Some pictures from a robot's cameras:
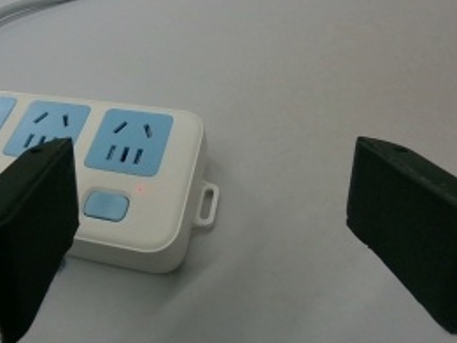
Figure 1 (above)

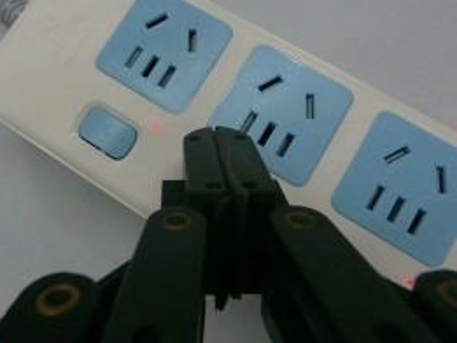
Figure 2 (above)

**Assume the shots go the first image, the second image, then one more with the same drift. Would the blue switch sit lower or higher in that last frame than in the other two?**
Higher.

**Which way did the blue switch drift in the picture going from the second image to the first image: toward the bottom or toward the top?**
Toward the bottom.

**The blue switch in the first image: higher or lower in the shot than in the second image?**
Lower.

